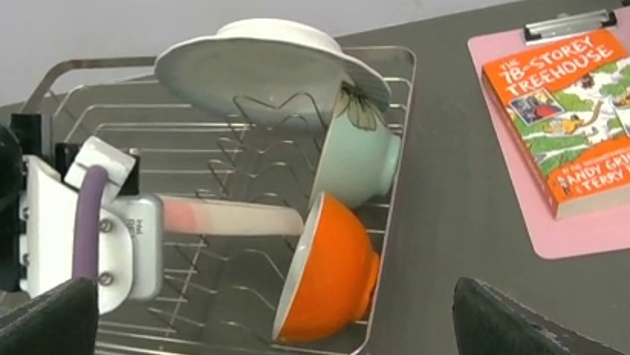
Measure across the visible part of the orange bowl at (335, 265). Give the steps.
Real span ≈ 9.7 cm
Edge pixels: (313, 338), (353, 213)
Span in pixels = sqrt((353 - 313)^2 + (338 - 213)^2) = 131 px
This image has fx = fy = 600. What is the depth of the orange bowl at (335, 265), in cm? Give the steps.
Distance = focal length * real span / span in pixels = 600 * 9.7 / 131 = 44.4 cm
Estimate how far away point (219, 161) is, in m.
0.665
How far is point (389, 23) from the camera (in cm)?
75.2
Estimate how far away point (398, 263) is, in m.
0.535
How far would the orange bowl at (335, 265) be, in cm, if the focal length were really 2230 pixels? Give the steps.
Distance = focal length * real span / span in pixels = 2230 * 9.7 / 131 = 165.1 cm
